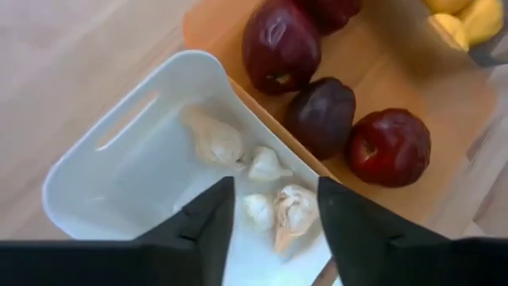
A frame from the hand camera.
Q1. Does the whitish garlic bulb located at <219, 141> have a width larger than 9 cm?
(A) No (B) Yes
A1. (A)

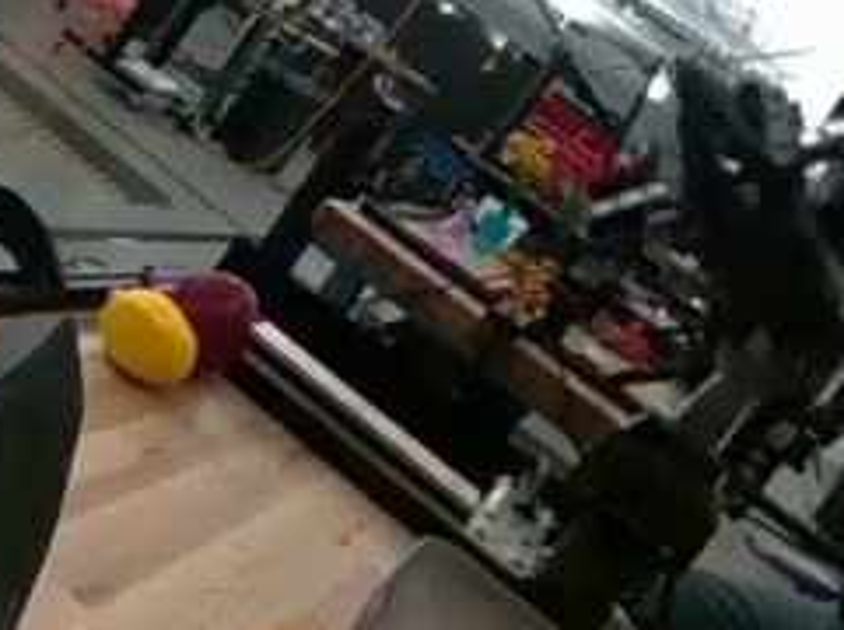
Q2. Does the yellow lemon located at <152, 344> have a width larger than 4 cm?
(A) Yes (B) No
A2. (A)

